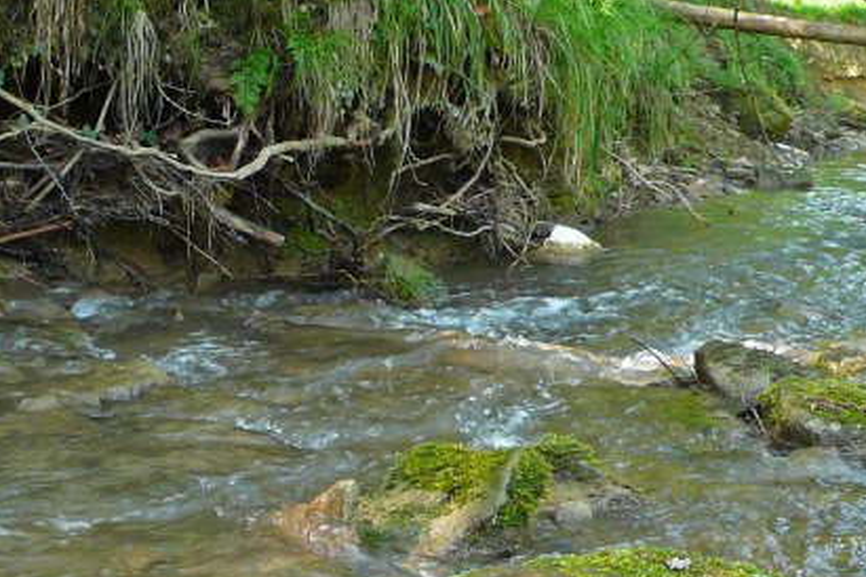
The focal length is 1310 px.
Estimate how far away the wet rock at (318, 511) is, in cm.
371.9
